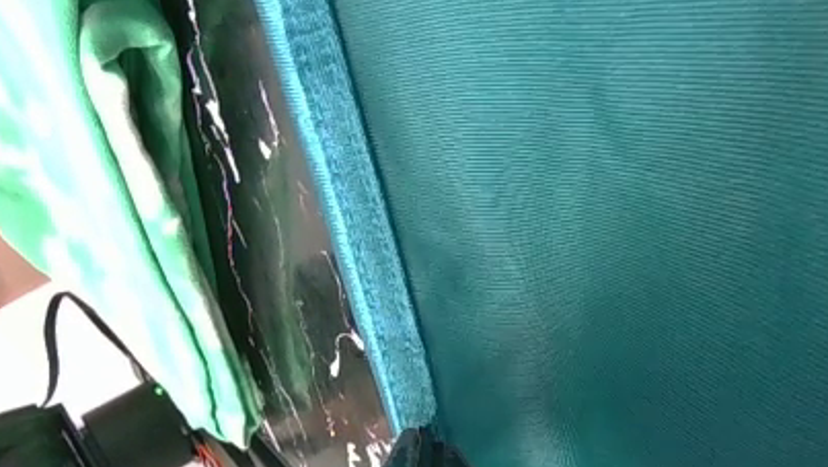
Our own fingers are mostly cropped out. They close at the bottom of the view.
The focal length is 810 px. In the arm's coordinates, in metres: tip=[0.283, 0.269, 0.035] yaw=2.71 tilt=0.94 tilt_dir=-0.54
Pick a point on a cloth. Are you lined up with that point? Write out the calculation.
Cloth: at (56, 38)
Where the gripper would land if it went straight down: (492, 416)
Error right in the image ~ -0.162 m
Error up in the image ~ 0.024 m
Image right, in the arm's axes = (cos(yaw), sin(yaw)) = (cos(2.71), sin(2.71)) = (-0.908, 0.418)
Image up, in the arm's axes = (-sin(yaw), cos(yaw)) = (-0.418, -0.908)
Move = error right * image right + error up * image up = -0.162 * (-0.908, 0.418) + 0.024 * (-0.418, -0.908) = (0.137, -0.090) m
New position = tip + move = (0.283, 0.269) + (0.137, -0.090) = (0.420, 0.179) m
Distance to move = sqrt(0.137**2 + (-0.090)**2) = 0.164 m
Lined up (within 0.02 m)? 0.164 >= 0.02, so no
